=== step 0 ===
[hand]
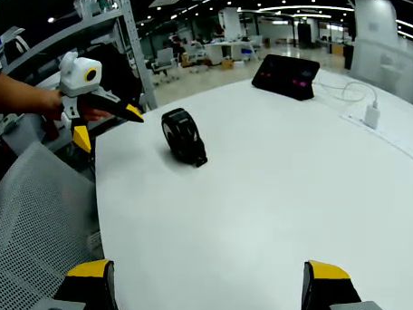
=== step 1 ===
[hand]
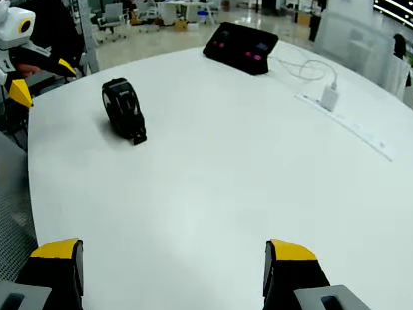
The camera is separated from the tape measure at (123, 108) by 1 ft.
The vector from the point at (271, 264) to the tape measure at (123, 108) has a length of 1 ft.
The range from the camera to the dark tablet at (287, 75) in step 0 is 2 ft.
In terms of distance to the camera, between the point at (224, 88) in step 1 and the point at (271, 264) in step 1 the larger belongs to the point at (224, 88) in step 1.
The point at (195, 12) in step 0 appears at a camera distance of 15 ft.
